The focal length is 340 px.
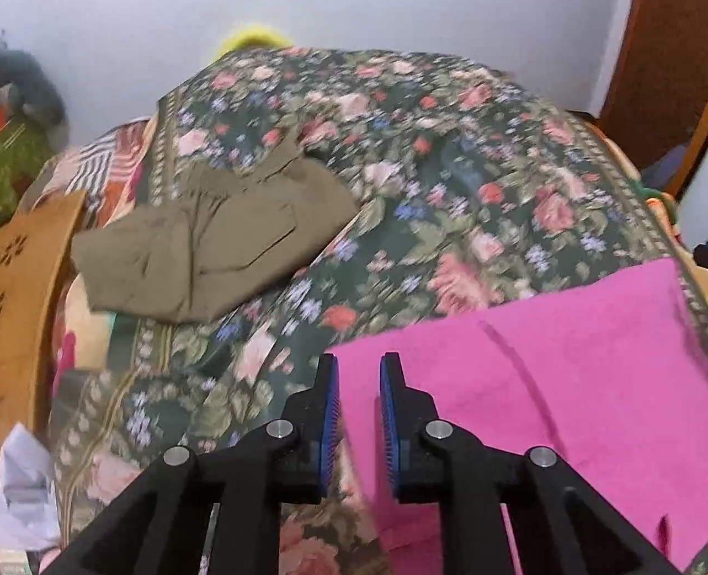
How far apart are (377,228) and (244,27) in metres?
1.24

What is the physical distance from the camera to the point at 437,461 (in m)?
0.07

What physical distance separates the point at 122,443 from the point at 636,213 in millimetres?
608

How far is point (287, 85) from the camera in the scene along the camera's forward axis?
468mm

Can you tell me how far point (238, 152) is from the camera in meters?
0.45

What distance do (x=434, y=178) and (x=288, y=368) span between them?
0.22 metres

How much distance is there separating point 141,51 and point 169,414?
135.7 cm

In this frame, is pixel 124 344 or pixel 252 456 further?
pixel 124 344

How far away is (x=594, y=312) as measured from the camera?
199mm

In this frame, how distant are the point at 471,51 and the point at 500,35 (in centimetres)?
20.2

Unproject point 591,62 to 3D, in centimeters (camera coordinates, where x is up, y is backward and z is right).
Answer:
(143.2, -140.3, 151.8)

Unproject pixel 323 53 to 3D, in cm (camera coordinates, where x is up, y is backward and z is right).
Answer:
(46.5, -56.0, -6.4)

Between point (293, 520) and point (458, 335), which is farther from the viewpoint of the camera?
point (458, 335)

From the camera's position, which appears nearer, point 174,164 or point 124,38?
point 174,164

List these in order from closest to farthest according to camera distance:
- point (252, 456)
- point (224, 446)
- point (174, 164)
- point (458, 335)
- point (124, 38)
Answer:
point (252, 456)
point (458, 335)
point (224, 446)
point (174, 164)
point (124, 38)

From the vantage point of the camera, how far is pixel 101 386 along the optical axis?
0.21 meters

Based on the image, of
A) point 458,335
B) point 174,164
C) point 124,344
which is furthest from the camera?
point 174,164

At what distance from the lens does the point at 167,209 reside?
1.217 feet

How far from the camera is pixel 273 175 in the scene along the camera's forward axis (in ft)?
1.26

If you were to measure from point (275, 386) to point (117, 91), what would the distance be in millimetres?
1447

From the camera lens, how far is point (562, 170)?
340 millimetres

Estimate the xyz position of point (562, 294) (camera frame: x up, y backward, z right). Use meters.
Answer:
(-0.006, -0.215, 0.152)

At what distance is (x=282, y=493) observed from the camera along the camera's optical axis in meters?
0.06
